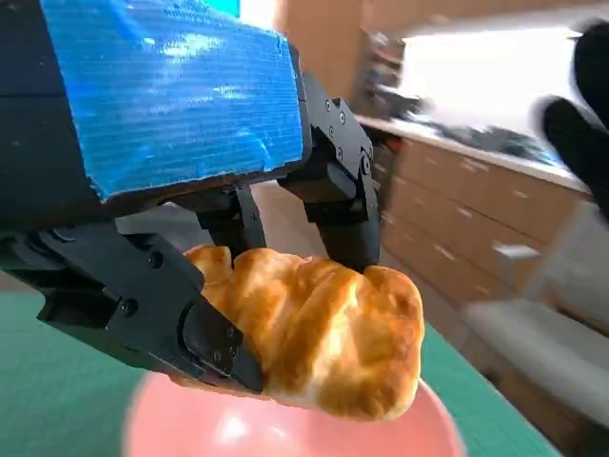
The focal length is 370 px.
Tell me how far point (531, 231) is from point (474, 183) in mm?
395

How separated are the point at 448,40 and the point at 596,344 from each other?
1.976 m

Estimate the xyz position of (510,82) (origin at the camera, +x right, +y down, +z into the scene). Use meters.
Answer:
(1.101, -0.789, 1.964)

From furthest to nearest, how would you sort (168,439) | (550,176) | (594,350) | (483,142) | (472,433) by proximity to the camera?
(483,142)
(550,176)
(594,350)
(472,433)
(168,439)

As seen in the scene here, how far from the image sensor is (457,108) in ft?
7.578

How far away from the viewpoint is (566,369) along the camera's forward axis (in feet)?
3.184

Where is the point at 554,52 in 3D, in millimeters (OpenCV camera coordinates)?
(1181, -837, 1737)

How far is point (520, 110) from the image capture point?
75.32 inches

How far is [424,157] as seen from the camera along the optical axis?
219.8 cm

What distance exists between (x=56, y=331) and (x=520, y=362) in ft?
3.710

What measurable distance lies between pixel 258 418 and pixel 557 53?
2.126 m

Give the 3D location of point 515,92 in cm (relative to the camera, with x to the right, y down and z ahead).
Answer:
(111.1, -72.3, 193.7)

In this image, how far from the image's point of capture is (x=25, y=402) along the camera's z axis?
0.300m

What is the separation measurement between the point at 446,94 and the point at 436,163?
0.591 m

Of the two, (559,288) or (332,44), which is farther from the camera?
(332,44)

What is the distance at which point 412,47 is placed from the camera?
268.0cm

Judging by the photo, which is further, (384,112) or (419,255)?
(384,112)

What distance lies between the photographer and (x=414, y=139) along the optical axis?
7.489 ft

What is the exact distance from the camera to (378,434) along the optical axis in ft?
0.883

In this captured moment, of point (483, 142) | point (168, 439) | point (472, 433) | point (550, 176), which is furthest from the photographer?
point (483, 142)

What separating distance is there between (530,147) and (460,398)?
1.832 m

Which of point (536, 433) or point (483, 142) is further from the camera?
point (483, 142)

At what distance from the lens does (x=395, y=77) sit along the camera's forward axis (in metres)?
2.876
